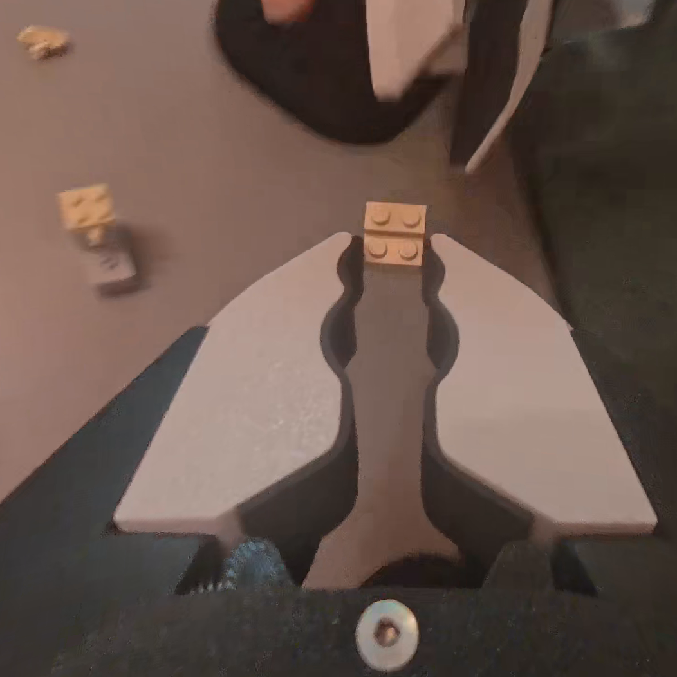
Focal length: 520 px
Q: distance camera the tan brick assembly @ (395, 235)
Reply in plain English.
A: Depth: 0.134 m.
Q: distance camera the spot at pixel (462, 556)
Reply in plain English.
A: Depth: 0.237 m.
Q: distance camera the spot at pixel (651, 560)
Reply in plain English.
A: Depth: 0.059 m.
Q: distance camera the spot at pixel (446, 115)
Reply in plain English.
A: Depth: 0.300 m.
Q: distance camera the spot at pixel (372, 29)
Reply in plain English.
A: Depth: 0.104 m.
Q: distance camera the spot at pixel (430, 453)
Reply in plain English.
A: Depth: 0.073 m.
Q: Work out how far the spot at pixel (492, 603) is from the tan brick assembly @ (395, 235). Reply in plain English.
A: 0.097 m or so.
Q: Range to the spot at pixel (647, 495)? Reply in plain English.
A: Close to 0.065 m.
